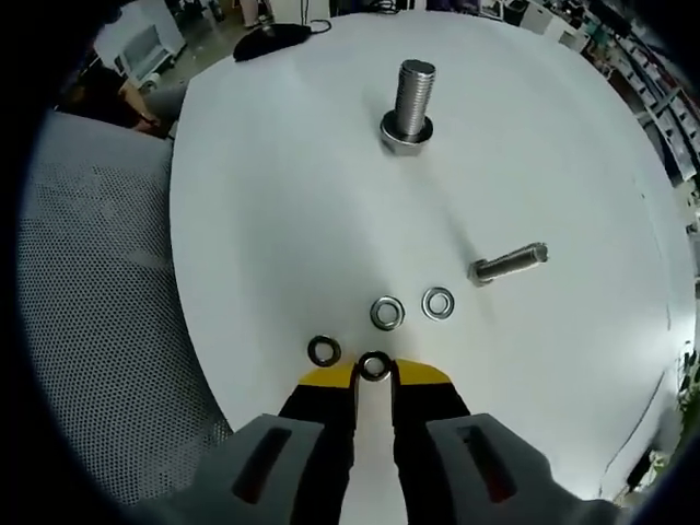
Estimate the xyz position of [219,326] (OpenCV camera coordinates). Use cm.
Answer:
(-10.0, 4.6, 13.3)

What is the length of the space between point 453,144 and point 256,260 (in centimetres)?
16.9

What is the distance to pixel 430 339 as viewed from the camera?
0.129 metres

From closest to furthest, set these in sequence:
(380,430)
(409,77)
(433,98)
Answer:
(409,77)
(380,430)
(433,98)

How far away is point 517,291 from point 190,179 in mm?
283

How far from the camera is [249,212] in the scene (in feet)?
0.488

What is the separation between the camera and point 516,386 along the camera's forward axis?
11.8 cm

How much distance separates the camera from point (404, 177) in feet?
0.492

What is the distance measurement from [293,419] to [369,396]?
7.6 centimetres

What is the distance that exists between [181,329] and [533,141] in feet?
1.178

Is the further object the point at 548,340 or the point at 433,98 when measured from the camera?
the point at 433,98

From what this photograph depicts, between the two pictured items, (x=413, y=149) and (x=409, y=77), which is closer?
(x=409, y=77)

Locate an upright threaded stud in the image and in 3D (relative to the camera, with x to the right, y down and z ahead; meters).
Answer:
[408,104], at (0.027, -0.091, 0.111)

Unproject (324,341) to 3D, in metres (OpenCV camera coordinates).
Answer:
(-0.023, 0.049, 0.130)

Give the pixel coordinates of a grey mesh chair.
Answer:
(100, 328)

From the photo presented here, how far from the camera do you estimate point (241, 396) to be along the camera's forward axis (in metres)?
0.123

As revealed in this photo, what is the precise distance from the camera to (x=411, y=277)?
0.448ft

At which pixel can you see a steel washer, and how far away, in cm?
(375, 366), 12.6 cm

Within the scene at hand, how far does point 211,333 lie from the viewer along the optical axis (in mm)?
132

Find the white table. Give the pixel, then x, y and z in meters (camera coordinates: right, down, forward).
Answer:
(273, 219), at (-0.060, -0.028, 0.147)

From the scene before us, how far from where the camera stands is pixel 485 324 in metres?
0.129
